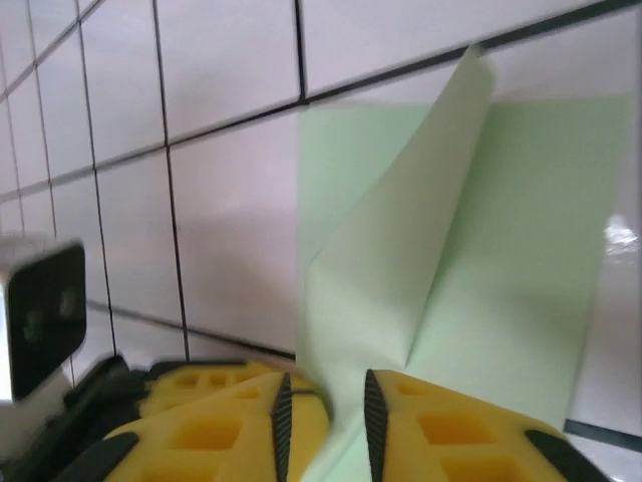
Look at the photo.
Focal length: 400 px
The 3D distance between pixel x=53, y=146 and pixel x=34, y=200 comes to 82 millimeters.
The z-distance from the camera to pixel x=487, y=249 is 110 millimeters.
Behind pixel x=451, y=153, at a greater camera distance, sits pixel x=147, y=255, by 124 millimeters.
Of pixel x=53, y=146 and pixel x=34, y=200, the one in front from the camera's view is pixel x=53, y=146.
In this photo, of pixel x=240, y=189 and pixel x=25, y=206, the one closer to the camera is pixel x=240, y=189.
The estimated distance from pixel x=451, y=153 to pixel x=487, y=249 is 29 millimeters.
